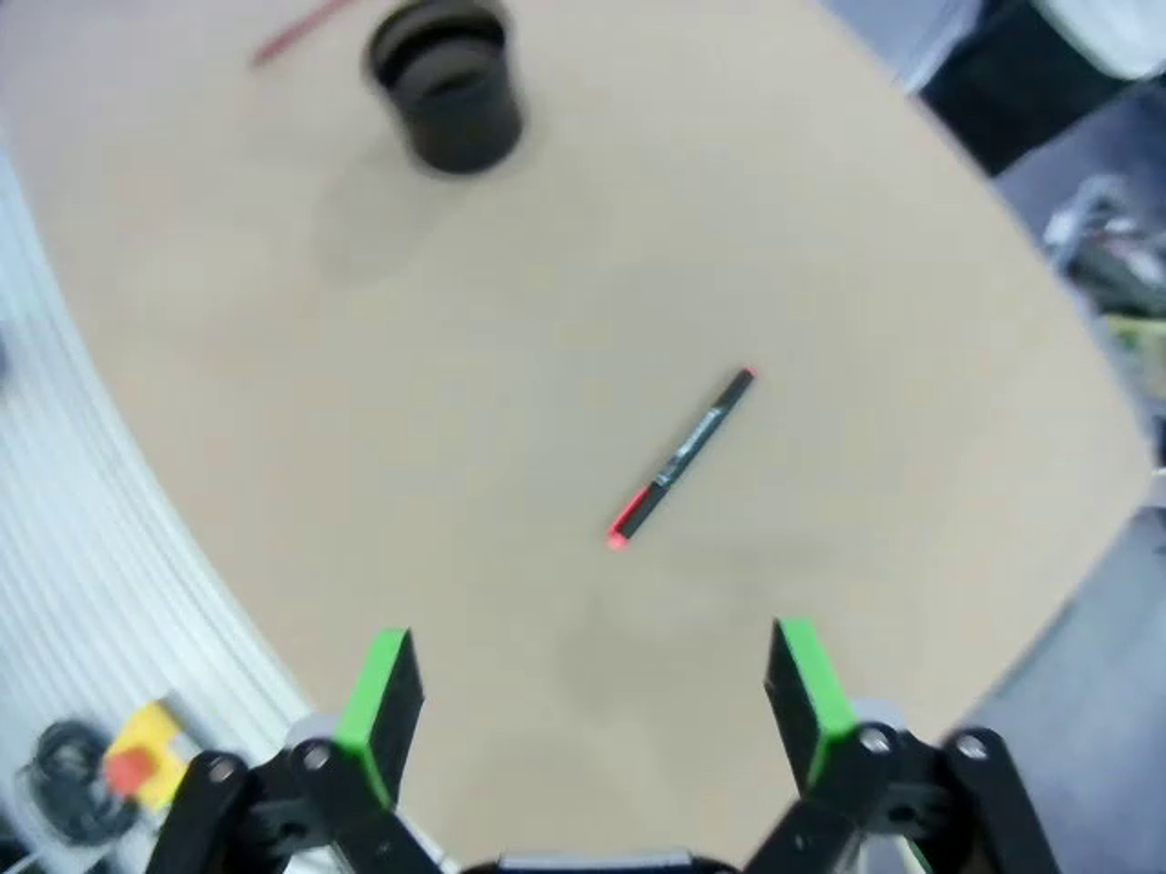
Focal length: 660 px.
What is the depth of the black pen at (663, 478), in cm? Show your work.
Actual span ~ 13.6 cm
Edges: (609, 545), (752, 370)
Span in the image = sqrt((752 - 609)**2 + (545 - 370)**2) = 226 px
Depth = focal length * actual span / span in the image = 660 * 13.6 / 226 = 39.7 cm
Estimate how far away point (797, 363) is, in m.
0.400
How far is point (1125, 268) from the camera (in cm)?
108.0
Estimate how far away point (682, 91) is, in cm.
40.4
